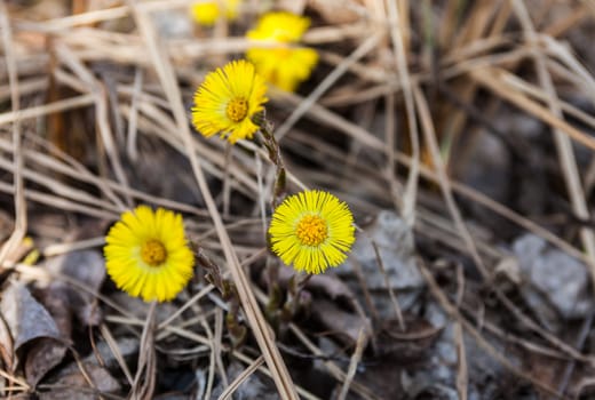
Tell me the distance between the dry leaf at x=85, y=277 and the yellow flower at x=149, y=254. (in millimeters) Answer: 34 mm
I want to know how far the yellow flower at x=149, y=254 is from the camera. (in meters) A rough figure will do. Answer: 0.21 m
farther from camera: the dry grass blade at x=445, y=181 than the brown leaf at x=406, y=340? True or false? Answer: true
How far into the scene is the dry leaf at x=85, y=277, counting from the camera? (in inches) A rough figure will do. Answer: 9 in
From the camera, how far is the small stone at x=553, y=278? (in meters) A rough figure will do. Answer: 0.26 m
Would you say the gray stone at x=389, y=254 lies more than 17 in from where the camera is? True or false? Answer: false
